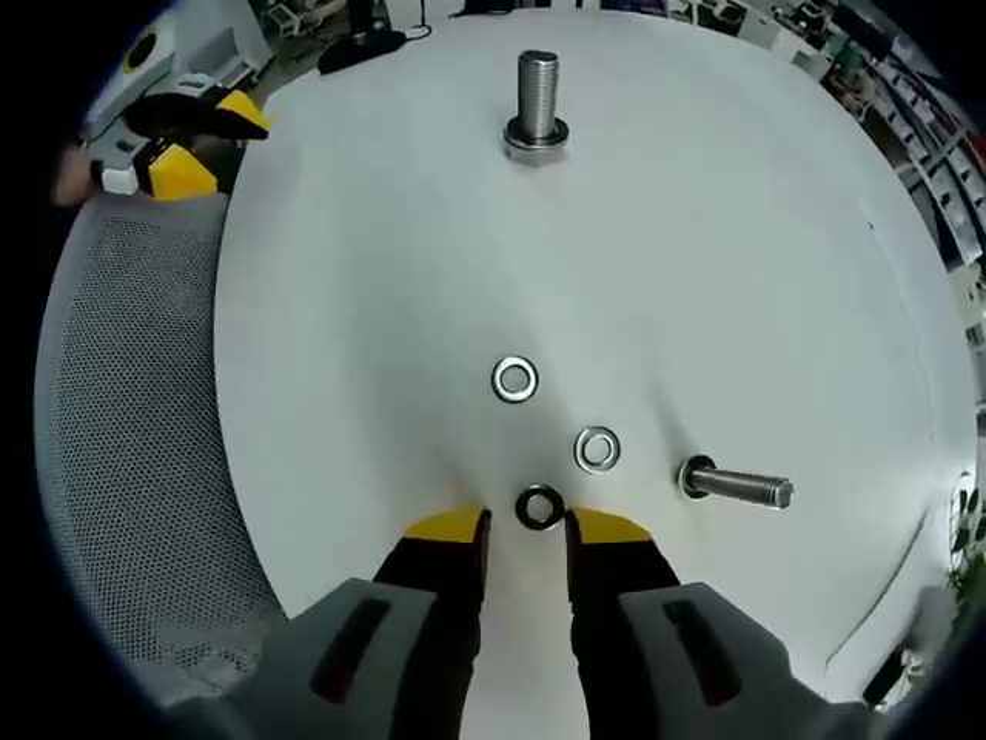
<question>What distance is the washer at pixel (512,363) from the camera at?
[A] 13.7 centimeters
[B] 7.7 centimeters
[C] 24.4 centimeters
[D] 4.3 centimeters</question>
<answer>A</answer>
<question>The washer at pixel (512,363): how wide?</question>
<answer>1.9 centimeters.</answer>
